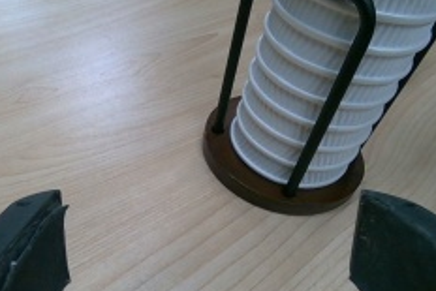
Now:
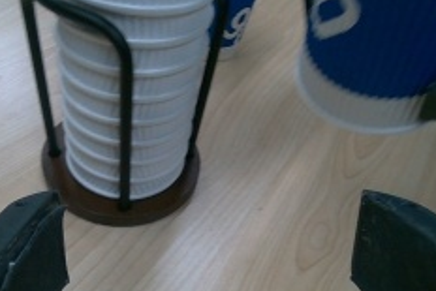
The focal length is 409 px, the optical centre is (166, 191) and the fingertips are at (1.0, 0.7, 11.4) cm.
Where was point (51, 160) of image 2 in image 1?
[214, 136]
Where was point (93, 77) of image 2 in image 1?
[312, 48]
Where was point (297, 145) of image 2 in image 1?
out of view
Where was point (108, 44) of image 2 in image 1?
[348, 12]
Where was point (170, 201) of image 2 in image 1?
[334, 197]
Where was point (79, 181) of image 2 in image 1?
[244, 159]
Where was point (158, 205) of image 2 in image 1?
[322, 198]
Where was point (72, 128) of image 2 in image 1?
[257, 102]
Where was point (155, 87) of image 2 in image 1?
[374, 68]
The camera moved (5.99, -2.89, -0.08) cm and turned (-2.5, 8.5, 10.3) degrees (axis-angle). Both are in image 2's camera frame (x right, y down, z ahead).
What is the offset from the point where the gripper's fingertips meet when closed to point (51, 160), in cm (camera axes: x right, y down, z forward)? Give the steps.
Match in image 1: (214, 136)
Lens distortion: small
Corrected for the turn = (214, 136) rotated by (2.5, -8.5, -10.3) degrees = (141, 116)
Parallax in x = 141 − 51 = 90 px
Pixels from centre = 141 − 166 = -25 px
Depth = (focal length × move right − pixels from centre × move ahead) / parallax = (409 × 5.99 − (-25) × (-0.08)) / 90 = (2449.91 − 2) / 90 = 2447.91 / 90 = 27.2 cm
Right of the camera = (x − centre x) × depth / focal length = (51 − 166) × 27.2 / 409 = -7.6 cm
Down from the camera = (y − centre y) × depth / focal length = (160 − 191) × 27.2 / 409 = -2.1 cm
From the fingertips = (right, down, depth) − fingertips = (-7.6, -2.1, 27.2) − (1.0, 0.7, 11.4) = (-8.6, -2.8, 15.8) cm
If I closed now, would that point be between the fingertips? no
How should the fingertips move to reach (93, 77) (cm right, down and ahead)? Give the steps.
Match in image 1: (312, 48)
Lens distortion: small
Corrected for the turn = (312, 48) rotated by (2.5, -8.5, -10.3) degrees = (220, 15)
Parallax in x = 220 − 93 = 127 px
Pixels from centre = 220 − 166 = 54 px
Depth = (focal length × move right − pixels from centre × move ahead) / parallax = (409 × 5.99 − 54 × (-0.08)) / 127 = (2449.91 − (-4.32)) / 127 = 2454.23 / 127 = 19.3 cm
Right of the camera = (x − centre x) × depth / focal length = (93 − 166) × 19.3 / 409 = -3.4 cm
Down from the camera = (y − centre y) × depth / focal length = (77 − 191) × 19.3 / 409 = -5.4 cm
From the fingertips = (right, down, depth) − fingertips = (-3.4, -5.4, 19.3) − (1.0, 0.7, 11.4) = (-4.4, -6.1, 7.9) cm
If I closed now, would that point be between the fingertips? no
